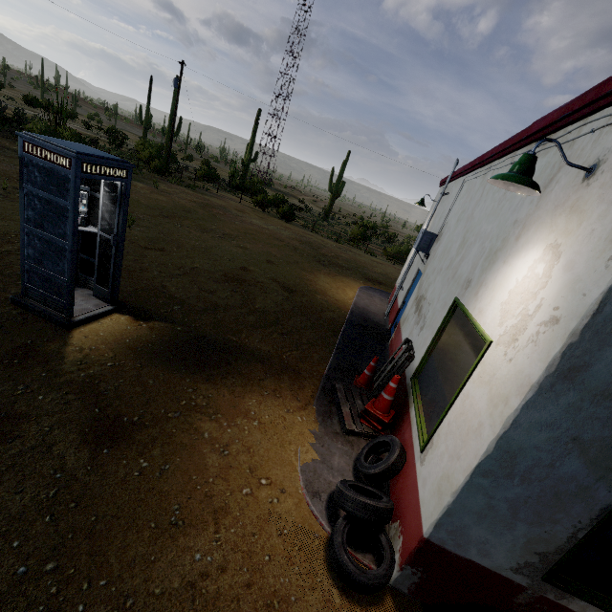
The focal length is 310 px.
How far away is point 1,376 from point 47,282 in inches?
66.2

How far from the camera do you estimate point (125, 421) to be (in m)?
3.85

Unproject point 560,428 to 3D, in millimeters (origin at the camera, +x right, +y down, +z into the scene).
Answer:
(1890, 911, 2270)

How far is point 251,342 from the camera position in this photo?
6.44 meters

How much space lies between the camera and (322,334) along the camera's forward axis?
26.3 feet

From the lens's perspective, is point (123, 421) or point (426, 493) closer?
point (426, 493)

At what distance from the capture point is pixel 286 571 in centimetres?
295

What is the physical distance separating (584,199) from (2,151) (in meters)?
21.7

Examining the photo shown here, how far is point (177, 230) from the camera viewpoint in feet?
40.4

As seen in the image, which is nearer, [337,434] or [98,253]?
[337,434]

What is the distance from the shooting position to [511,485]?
250 cm

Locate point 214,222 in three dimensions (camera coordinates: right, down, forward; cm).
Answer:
(-486, -445, 1628)

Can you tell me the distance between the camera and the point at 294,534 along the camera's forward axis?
3.29 m

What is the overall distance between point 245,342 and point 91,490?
11.9 ft

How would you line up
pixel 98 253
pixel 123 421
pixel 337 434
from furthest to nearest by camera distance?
pixel 98 253
pixel 337 434
pixel 123 421

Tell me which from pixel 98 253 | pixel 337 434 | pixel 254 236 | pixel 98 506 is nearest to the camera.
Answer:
pixel 98 506

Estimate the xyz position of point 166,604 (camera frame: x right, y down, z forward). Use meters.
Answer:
(-1.12, 2.40, 2.45)

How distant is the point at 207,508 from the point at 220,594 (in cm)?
76

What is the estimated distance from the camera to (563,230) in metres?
2.65

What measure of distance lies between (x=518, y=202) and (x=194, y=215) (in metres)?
15.3

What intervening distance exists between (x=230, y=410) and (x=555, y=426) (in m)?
3.80

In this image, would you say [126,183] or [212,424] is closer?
[212,424]

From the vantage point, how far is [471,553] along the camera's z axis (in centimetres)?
278
